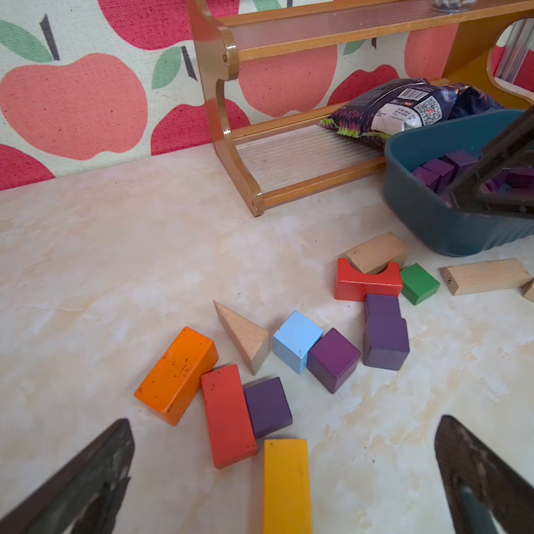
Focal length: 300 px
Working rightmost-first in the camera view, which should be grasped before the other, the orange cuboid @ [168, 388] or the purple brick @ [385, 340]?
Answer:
the purple brick
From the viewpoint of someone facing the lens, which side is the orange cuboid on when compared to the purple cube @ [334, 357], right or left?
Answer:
right
